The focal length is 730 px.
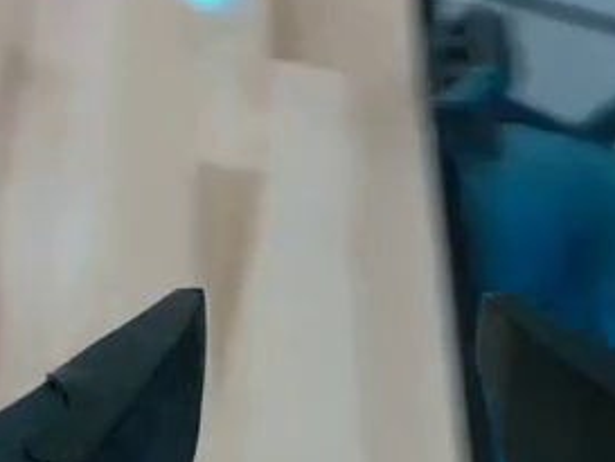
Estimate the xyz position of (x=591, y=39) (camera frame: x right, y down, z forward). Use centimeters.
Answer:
(75.3, -51.0, 193.5)

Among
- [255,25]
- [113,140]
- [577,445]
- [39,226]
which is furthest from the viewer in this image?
[255,25]

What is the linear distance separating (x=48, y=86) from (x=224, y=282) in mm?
123

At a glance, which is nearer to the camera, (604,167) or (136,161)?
(136,161)

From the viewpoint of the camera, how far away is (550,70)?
1.82m

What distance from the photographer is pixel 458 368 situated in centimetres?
37.1

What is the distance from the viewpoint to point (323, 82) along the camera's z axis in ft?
1.31

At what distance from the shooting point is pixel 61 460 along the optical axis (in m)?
0.06

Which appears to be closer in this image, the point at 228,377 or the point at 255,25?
the point at 228,377

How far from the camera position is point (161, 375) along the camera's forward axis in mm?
78

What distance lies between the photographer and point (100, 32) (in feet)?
1.17

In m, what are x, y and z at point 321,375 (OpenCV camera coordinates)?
(0.006, 0.066, 0.341)

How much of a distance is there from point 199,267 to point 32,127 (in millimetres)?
99

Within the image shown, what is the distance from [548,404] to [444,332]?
29.4 centimetres

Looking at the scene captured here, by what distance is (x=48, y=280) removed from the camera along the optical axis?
0.31 m

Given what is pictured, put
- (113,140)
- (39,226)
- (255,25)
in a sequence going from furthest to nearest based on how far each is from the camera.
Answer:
(255,25), (113,140), (39,226)

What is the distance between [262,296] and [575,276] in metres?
0.38

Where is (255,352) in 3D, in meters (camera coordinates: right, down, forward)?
(-0.024, 0.055, 0.331)

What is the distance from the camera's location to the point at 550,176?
65.4 centimetres

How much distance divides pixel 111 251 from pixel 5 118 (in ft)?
0.25

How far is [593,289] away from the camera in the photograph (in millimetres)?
628

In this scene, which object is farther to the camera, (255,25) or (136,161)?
(255,25)

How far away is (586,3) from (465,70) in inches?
70.75
